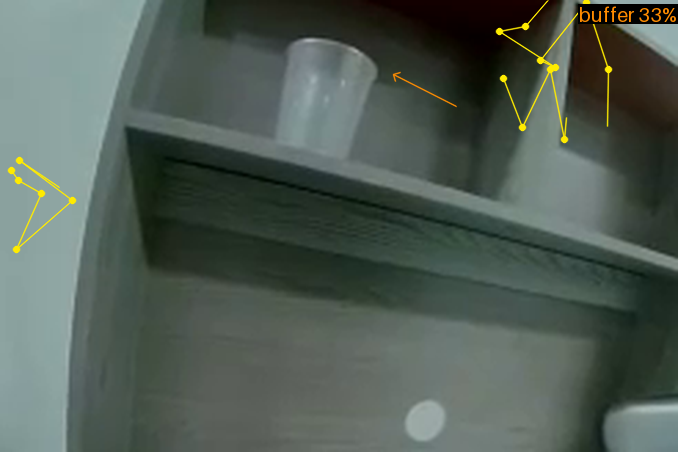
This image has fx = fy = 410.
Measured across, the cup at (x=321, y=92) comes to 56 millimeters.
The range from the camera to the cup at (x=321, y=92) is 262 millimeters.
